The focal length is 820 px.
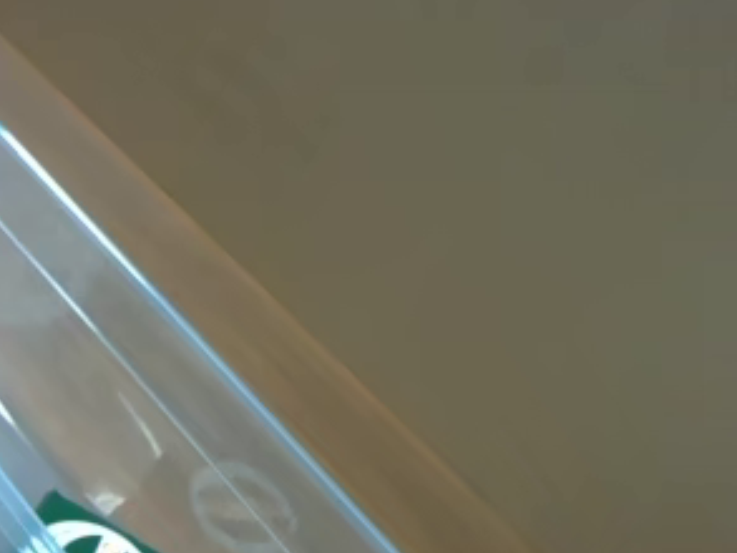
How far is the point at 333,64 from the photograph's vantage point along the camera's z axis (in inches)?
25.47

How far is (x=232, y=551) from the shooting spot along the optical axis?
38.9 centimetres

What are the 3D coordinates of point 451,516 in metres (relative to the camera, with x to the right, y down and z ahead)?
(0.058, 0.170, 0.574)

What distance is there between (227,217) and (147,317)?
0.369 metres

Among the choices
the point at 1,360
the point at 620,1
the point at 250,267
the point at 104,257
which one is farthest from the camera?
the point at 250,267

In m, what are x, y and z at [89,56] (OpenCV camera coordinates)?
(-0.255, -0.200, 0.739)

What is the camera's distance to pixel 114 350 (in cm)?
34.7

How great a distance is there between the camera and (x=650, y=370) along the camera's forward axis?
57.7 cm

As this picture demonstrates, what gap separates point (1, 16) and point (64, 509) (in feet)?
2.050

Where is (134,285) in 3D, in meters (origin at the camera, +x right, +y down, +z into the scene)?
(-0.099, 0.004, 0.340)

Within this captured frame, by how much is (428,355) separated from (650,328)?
164 mm

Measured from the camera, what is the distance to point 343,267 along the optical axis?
661 mm

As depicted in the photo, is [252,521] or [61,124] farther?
[61,124]

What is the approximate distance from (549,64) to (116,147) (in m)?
0.387

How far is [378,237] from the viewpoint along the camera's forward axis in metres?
0.647

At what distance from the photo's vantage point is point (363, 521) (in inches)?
11.72

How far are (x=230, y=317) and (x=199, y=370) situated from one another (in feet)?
0.911

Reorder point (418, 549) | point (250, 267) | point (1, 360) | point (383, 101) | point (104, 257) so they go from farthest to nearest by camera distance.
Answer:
1. point (250, 267)
2. point (383, 101)
3. point (418, 549)
4. point (1, 360)
5. point (104, 257)

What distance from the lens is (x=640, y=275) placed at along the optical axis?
1.879ft

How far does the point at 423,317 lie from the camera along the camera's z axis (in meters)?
0.638

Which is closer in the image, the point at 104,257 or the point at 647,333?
the point at 104,257

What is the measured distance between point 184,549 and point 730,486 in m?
0.387

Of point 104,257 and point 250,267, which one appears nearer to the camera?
point 104,257
